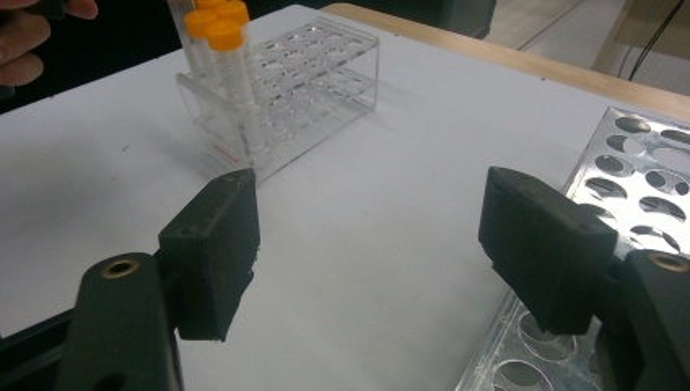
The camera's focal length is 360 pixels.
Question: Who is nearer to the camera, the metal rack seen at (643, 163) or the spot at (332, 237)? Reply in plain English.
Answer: In the comparison between the metal rack seen at (643, 163) and the spot at (332, 237), the closer to the camera is the metal rack seen at (643, 163).

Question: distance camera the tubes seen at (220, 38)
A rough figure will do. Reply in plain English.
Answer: The distance between the camera and the tubes seen at (220, 38) comes out to 21 centimetres.

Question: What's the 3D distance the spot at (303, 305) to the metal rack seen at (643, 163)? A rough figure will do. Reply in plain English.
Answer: The vector from the spot at (303, 305) to the metal rack seen at (643, 163) has a length of 21 centimetres.

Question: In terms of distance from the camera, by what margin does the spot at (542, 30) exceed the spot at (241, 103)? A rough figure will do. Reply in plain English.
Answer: The camera's distance to the spot at (542, 30) is greater than its distance to the spot at (241, 103) by 196 centimetres.

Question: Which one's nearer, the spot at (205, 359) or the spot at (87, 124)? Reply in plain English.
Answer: In the depth comparison of the spot at (205, 359) and the spot at (87, 124), the closer one is the spot at (205, 359).

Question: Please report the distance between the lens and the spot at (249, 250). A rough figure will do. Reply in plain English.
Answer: Judging by eye, the spot at (249, 250) is 9 centimetres from the camera.

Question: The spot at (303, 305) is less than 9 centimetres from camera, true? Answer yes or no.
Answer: no

